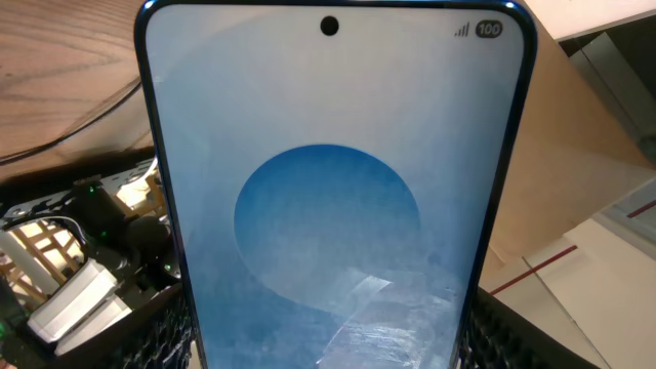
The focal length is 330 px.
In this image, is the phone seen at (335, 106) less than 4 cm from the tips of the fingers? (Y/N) N
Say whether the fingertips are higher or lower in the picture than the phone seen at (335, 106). lower
